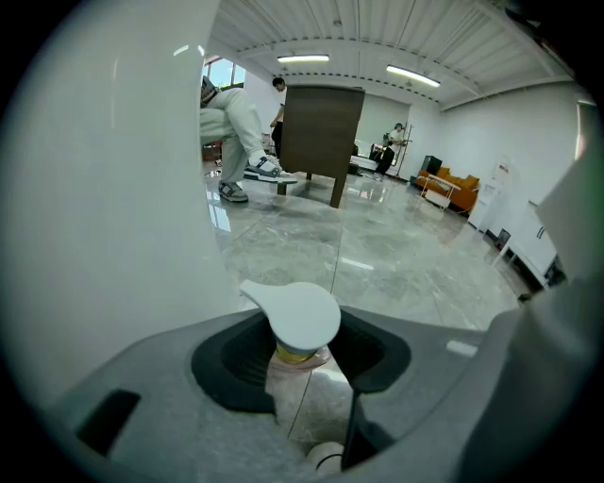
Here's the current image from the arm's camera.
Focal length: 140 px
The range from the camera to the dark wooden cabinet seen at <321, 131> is 74.0cm.
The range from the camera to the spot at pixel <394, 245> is 66.3cm.
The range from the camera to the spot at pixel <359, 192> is 147.2cm.
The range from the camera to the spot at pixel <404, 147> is 335.2cm.
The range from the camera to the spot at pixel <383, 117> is 323.2cm.
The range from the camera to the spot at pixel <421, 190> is 322.3cm.
